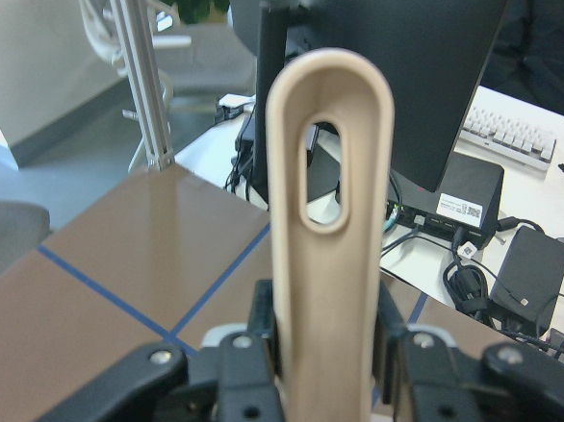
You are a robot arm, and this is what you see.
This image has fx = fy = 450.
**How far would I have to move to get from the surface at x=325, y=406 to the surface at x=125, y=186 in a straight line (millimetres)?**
670 mm

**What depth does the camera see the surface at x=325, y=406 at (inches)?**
6.3 in

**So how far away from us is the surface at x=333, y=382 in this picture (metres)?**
0.156 m

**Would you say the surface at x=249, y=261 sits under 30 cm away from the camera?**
no

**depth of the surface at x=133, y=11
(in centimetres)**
59.2 cm

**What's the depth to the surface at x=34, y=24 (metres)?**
1.894 m

